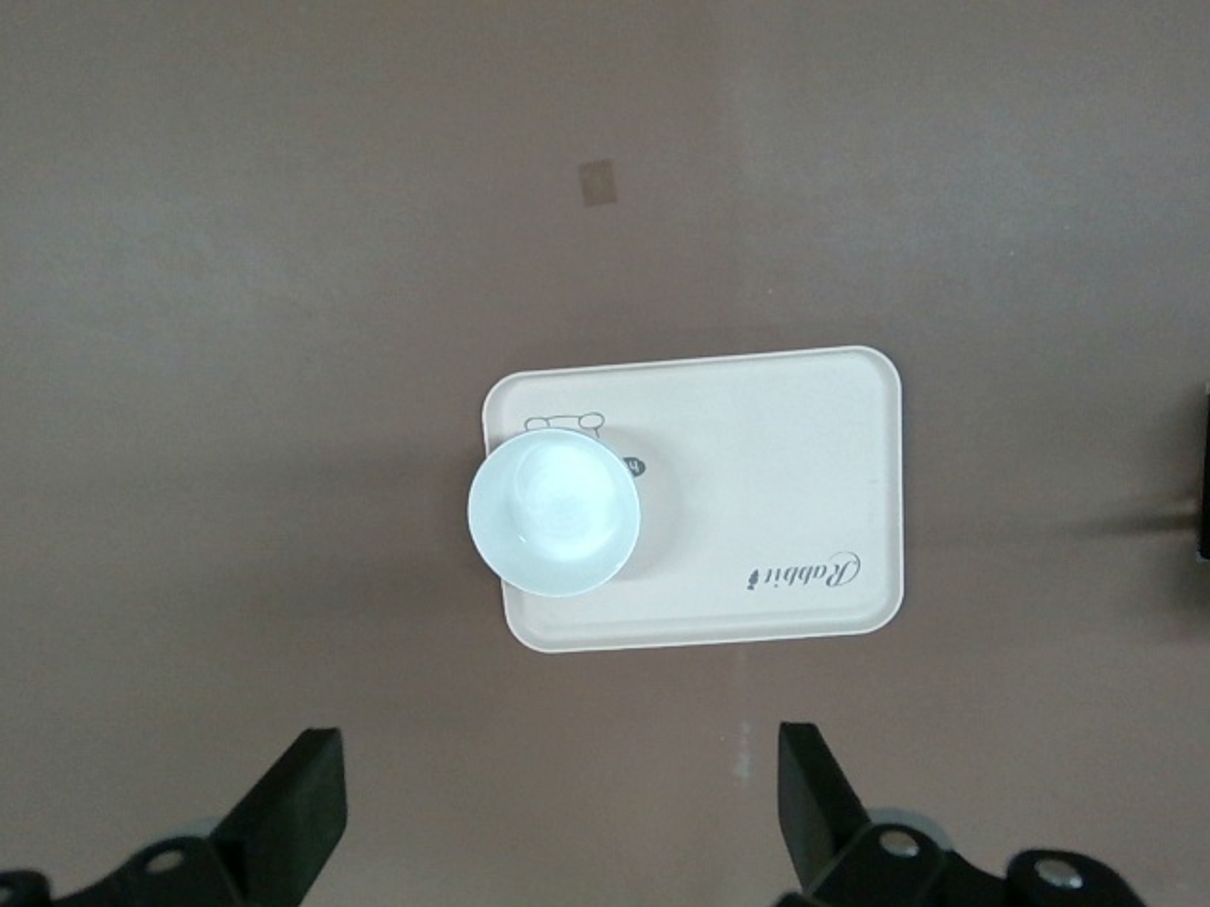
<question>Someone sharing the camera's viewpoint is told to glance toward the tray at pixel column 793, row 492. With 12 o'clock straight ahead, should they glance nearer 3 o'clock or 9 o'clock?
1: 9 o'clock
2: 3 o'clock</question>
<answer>2</answer>
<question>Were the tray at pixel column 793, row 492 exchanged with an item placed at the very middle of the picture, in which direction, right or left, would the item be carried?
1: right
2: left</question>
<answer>1</answer>
